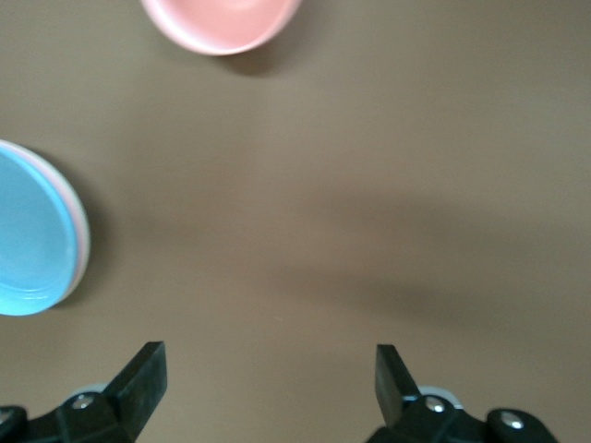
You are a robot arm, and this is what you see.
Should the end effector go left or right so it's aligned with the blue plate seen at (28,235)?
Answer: left
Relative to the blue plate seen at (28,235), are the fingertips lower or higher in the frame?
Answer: lower
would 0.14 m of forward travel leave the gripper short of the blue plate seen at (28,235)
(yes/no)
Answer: yes
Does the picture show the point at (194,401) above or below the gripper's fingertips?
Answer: below
